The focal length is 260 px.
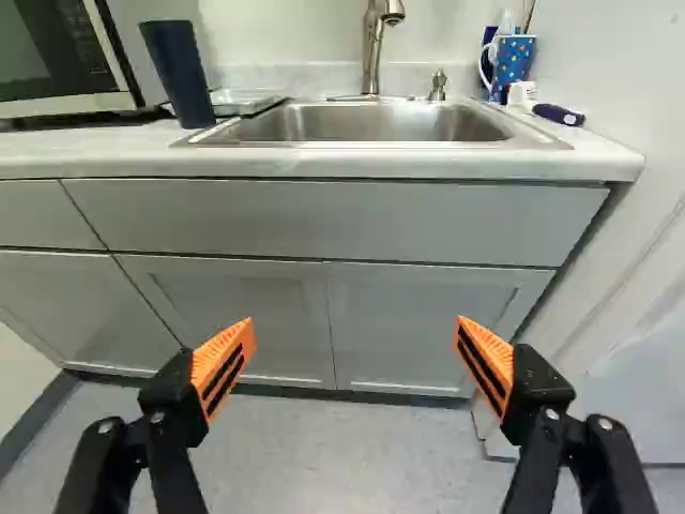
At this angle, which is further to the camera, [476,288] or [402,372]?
[402,372]

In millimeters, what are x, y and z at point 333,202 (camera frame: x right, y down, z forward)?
(-33, -109, 421)

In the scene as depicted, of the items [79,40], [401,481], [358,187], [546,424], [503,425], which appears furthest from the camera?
[401,481]

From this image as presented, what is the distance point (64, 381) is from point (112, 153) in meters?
0.92

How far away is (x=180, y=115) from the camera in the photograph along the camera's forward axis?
0.51 m

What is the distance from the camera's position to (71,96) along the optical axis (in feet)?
1.71

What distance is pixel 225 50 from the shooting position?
0.80 metres

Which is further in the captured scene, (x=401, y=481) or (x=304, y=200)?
(x=401, y=481)

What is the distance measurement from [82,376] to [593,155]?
157.9 centimetres

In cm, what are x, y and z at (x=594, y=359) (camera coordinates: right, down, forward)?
(40.3, 15.0, 42.0)

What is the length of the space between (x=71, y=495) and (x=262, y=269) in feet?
1.47

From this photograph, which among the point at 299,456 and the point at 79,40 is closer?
the point at 79,40

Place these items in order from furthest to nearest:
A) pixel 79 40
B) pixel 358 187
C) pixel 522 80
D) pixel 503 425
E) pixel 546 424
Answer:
1. pixel 522 80
2. pixel 79 40
3. pixel 358 187
4. pixel 503 425
5. pixel 546 424

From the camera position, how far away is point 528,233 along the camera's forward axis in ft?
1.40

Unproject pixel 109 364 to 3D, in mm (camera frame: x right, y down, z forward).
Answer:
(-729, 285, 753)

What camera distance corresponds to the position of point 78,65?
0.48m

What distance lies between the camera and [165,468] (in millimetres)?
87

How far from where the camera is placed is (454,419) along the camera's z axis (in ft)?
2.75

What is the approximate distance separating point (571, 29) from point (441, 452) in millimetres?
1104

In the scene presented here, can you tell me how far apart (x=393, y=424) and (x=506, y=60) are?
108.1 centimetres

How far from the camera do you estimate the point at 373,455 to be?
77.0cm

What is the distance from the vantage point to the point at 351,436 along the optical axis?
0.81 m

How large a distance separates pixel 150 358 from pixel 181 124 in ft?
2.06
